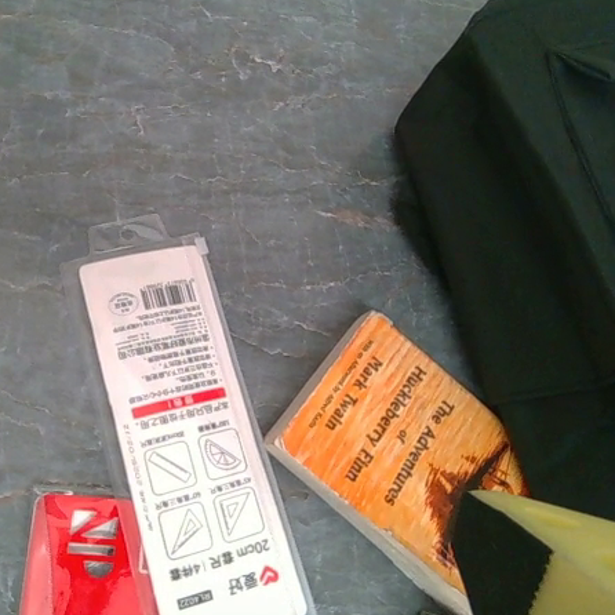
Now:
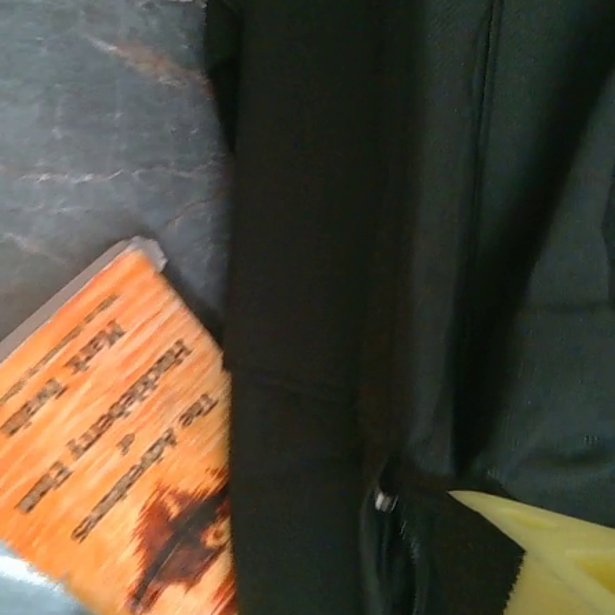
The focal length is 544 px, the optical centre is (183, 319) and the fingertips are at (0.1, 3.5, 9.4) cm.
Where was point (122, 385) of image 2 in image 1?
[389, 396]
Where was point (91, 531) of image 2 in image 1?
[396, 499]
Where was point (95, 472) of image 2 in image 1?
[388, 456]
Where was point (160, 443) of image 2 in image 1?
[424, 436]
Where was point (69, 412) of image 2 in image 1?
[362, 415]
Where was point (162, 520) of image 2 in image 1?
[442, 494]
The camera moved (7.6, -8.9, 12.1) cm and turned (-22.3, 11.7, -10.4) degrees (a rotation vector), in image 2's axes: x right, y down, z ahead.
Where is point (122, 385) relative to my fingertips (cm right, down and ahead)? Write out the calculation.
In image 1: (389, 396)
Lens distortion: small
With the camera's turn undone = (389, 396) rotated by (22.3, -11.7, 10.4) degrees = (273, 208)
Parallax in y = 208 - 385 = -177 px
Pixels from centre = 208 - 319 = -111 px
Depth = (focal length · move down - pixels from centre · move ahead) / parallax = (544 · (-8.9) - (-111) · 12.1) / (-177) = (-4841.6 - (-1343.1)) / (-177) = -3498.5 / (-177) = 19.8 cm
Right of the camera = (x - centre x) · depth / focal length = (122 - 183) · 19.8 / 544 = -2.2 cm
Down from the camera = (y - centre y) · depth / focal length = (385 - 319) · 19.8 / 544 = 2.4 cm
Offset = (right, down, depth) - fingertips = (-2.2, 2.4, 19.8) - (0.1, 3.5, 9.4) = (-2.3, -1.1, 10.4) cm
Between the fingers? no
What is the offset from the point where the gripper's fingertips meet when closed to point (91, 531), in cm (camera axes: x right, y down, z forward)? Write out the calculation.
In image 1: (396, 499)
Lens distortion: small
With the camera's turn undone = (396, 499) rotated by (22.3, -11.7, 10.4) degrees = (254, 300)
Parallax in y = 300 - 531 = -231 px
Pixels from centre = 300 - 319 = -19 px
Depth = (focal length · move down - pixels from centre · move ahead) / parallax = (544 · (-8.9) - (-19) · 12.1) / (-231) = (-4841.6 - (-229.9)) / (-231) = -4611.7 / (-231) = 20.0 cm
Right of the camera = (x - centre x) · depth / focal length = (91 - 183) · 20.0 / 544 = -3.4 cm
Down from the camera = (y - centre y) · depth / focal length = (531 - 319) · 20.0 / 544 = 7.8 cm
Offset = (right, down, depth) - fingertips = (-3.4, 7.8, 20.0) - (0.1, 3.5, 9.4) = (-3.5, 4.3, 10.6) cm
Between the fingers? no
